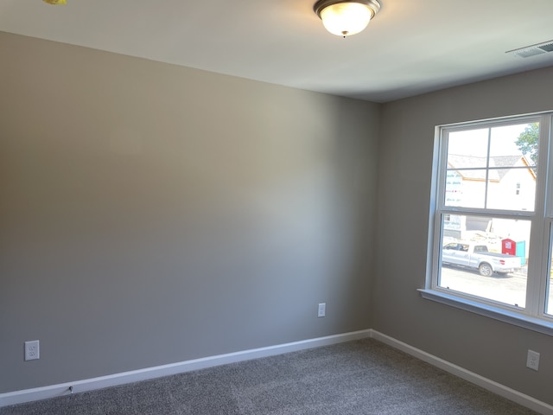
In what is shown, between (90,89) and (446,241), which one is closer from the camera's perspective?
(90,89)

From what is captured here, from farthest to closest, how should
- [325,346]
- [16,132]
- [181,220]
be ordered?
[325,346] → [181,220] → [16,132]

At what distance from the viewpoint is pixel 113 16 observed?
82.3 inches

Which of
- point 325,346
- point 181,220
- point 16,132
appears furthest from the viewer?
point 325,346

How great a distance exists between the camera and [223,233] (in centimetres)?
315

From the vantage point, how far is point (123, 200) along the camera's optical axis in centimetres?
276

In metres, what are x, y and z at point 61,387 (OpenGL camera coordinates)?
(-1.45, -1.22, -2.61)

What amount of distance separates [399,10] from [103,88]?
6.43 feet

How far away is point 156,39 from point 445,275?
9.60ft

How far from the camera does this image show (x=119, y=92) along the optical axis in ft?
8.89

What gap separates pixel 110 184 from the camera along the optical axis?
2.70 metres

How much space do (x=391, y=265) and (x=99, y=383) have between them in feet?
8.80

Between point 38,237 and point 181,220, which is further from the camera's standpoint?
point 181,220

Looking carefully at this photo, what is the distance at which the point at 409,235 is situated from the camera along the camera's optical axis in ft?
11.8

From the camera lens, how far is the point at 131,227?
280cm

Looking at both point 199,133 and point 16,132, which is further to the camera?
point 199,133

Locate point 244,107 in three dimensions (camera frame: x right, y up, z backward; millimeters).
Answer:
(-260, 824, -3184)

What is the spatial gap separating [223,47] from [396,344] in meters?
3.03

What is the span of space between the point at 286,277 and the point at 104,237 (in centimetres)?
155

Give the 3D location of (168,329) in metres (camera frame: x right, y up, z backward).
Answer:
(-0.83, -0.94, -2.97)

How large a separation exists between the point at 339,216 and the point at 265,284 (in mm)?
982

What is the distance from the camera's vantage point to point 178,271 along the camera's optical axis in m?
2.98

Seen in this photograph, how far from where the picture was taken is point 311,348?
3574mm
